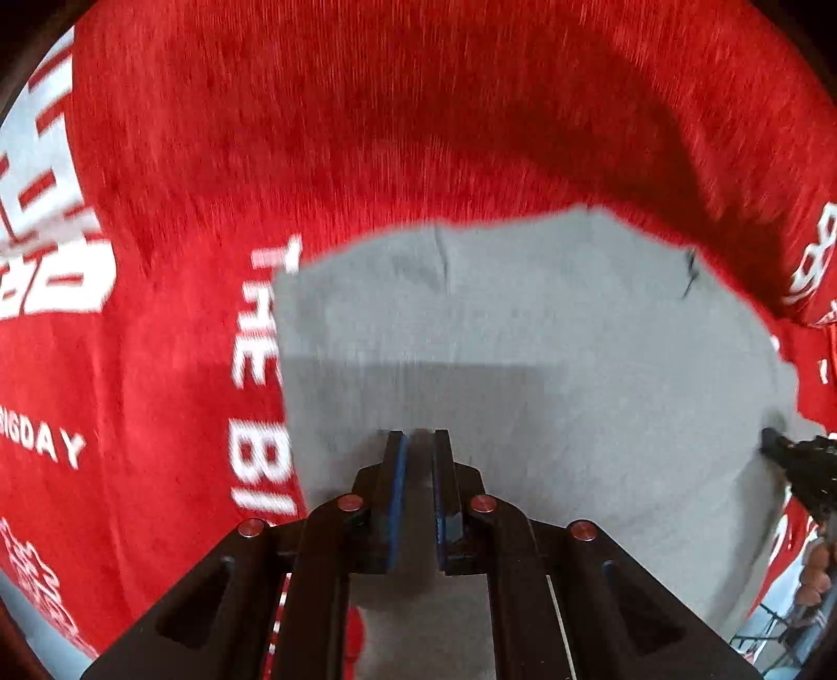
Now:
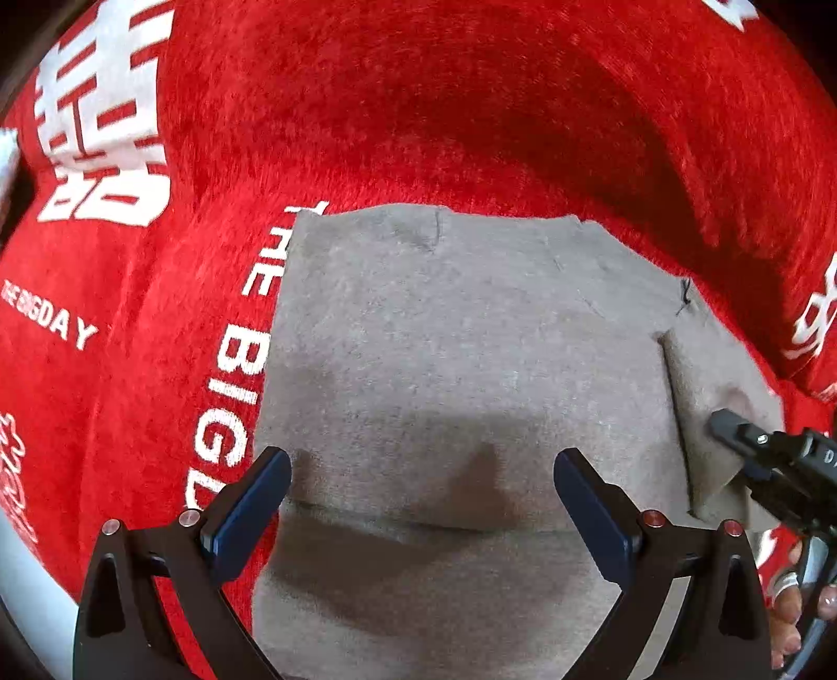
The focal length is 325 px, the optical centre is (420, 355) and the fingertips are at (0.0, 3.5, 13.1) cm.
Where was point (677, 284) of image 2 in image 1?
[682, 259]
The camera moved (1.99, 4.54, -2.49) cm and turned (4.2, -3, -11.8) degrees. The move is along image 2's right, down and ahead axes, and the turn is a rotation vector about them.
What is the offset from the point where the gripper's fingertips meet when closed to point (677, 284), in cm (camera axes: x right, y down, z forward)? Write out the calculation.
In image 1: (682, 259)
Lens distortion: too large to triangulate
Depth ≈ 21.5 cm
Right of the camera ≈ 22.8 cm
Down from the camera ≈ -6.3 cm
From the fingertips = (right, down, depth) − fingertips = (22.8, -6.3, 21.5) − (0.0, 3.5, 13.1) = (22.8, -9.8, 8.4) cm
If I closed now, would that point be between the fingertips? no
